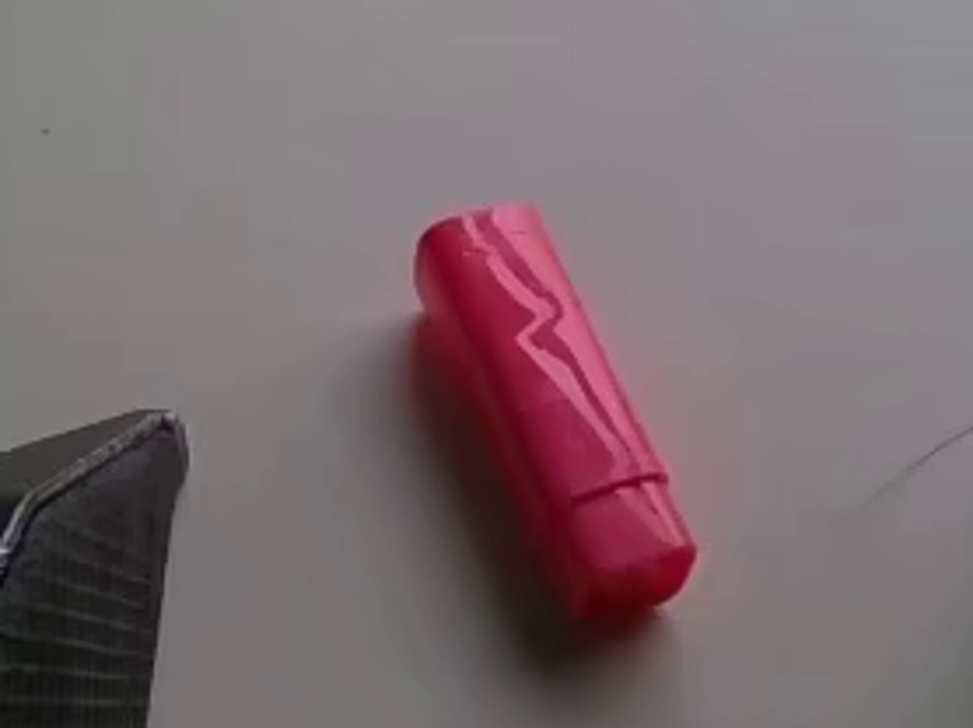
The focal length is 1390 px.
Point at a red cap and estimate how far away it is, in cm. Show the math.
Location: (551, 411)
Opposite edges: (449, 217), (648, 615)
Size in pixels = sqrt((648 - 449)**2 + (615 - 217)**2) = 445 px
Physical size ~ 3.4 cm
Distance from the camera = focal length * physical size / size in pixels = 1390 * 3.4 / 445 = 10.6 cm
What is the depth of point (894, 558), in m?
0.106
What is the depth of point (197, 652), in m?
0.101
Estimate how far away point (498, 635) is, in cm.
10.3
